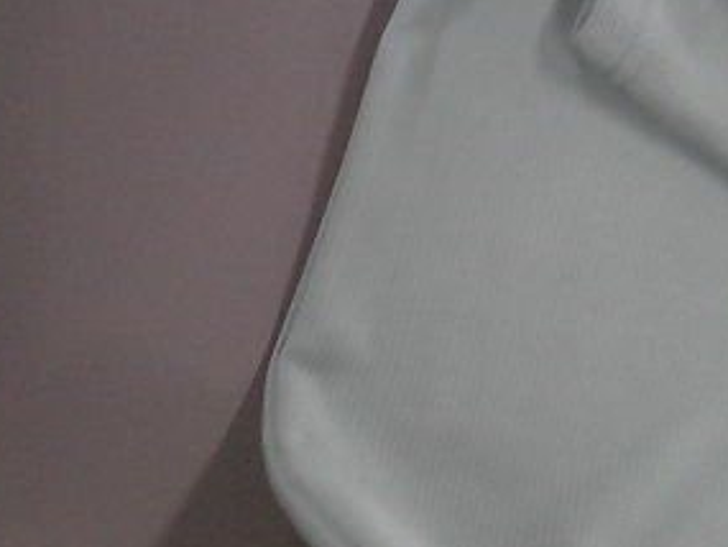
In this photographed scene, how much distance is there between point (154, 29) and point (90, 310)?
0.077 metres

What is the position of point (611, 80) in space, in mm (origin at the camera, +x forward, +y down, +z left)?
(357, -57, -74)

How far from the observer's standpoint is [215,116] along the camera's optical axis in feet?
1.080

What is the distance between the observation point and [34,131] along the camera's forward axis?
1.045ft

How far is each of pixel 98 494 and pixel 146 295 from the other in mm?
52

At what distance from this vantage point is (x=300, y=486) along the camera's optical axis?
31.3 cm

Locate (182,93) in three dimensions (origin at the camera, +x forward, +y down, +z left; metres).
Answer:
(0.328, -0.047, 0.047)

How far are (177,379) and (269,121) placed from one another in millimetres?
74

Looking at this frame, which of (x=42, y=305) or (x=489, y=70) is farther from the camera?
(x=489, y=70)

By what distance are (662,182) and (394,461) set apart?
0.386 feet

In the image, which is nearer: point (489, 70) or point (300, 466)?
point (300, 466)

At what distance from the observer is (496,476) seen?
325 mm

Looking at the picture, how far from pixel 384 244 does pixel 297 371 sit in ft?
0.142

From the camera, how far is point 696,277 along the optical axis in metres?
0.349

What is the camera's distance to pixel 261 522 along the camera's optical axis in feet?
1.015

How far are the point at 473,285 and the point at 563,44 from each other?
79 millimetres

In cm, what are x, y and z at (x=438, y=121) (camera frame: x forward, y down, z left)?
(34.2, -4.3, -2.1)

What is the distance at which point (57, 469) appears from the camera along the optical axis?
30.3 cm

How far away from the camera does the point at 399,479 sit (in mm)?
319

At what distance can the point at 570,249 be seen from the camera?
0.343 metres
